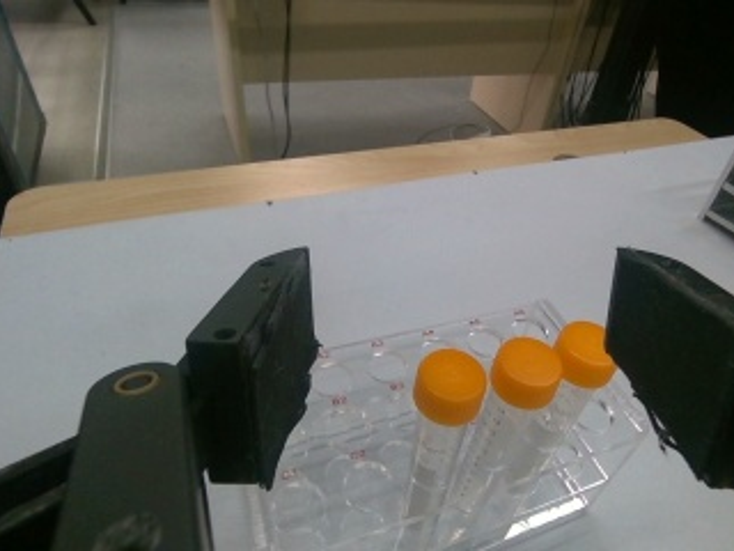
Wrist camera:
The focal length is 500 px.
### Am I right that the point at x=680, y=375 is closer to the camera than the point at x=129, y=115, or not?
Yes.

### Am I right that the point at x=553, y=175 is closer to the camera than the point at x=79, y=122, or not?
Yes.

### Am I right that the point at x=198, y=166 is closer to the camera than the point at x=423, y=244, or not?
No.

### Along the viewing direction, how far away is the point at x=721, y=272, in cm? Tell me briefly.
Roughly 38.3 cm from the viewpoint.

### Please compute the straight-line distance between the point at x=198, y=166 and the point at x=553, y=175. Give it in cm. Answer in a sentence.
My estimate is 152.6 cm.

